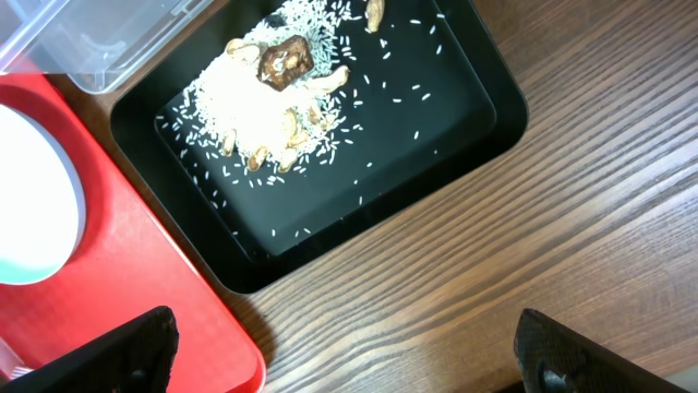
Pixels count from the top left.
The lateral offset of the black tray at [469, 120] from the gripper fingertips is 93 mm to the right.
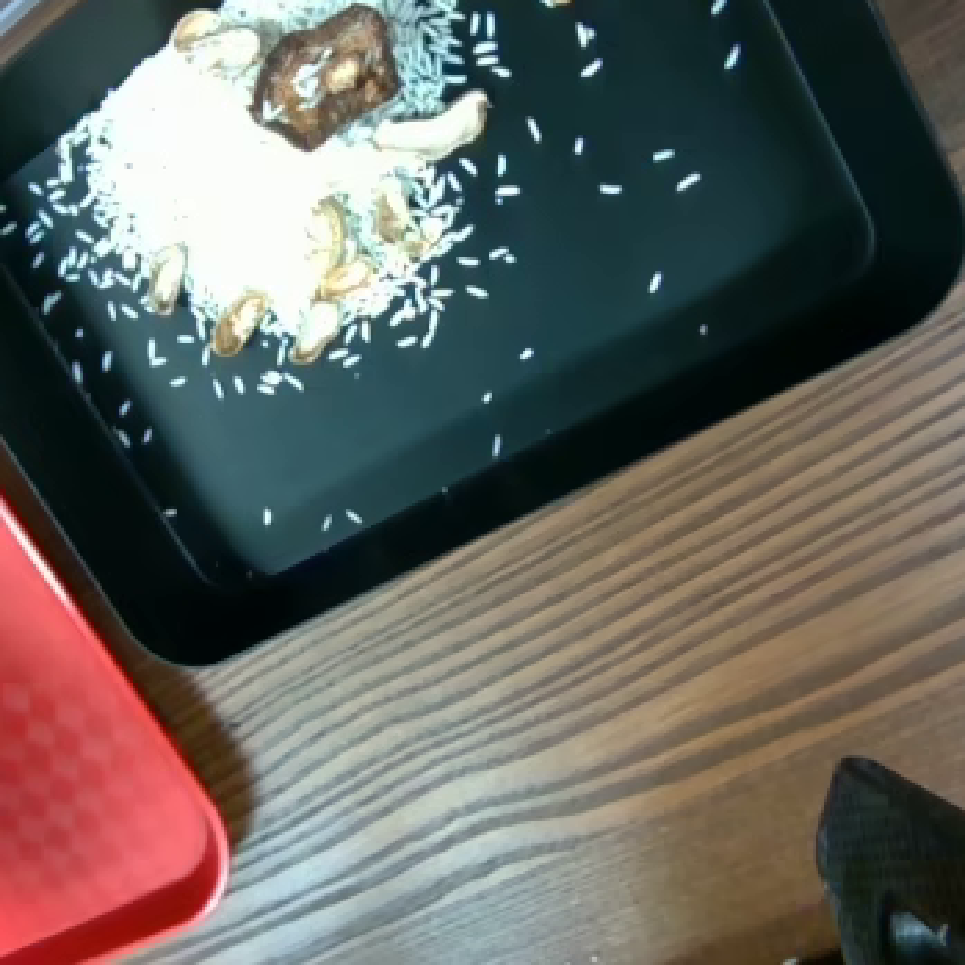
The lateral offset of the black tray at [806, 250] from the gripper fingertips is 119 mm to the right.
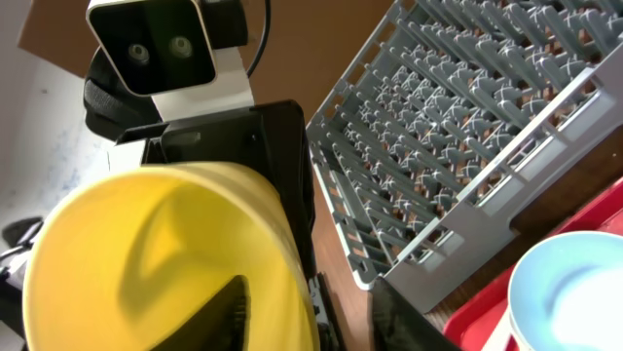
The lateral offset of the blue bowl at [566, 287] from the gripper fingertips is 244 mm to the right.
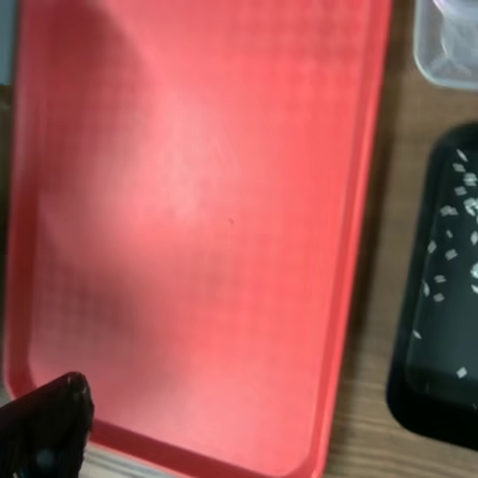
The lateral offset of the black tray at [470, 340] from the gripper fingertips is 111 mm to the right.
